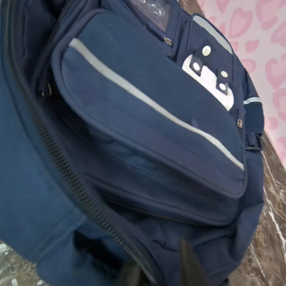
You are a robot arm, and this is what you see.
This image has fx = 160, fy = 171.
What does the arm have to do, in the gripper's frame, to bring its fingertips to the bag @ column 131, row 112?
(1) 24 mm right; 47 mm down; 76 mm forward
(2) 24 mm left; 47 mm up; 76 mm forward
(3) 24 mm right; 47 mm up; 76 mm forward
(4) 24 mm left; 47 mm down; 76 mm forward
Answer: (2)
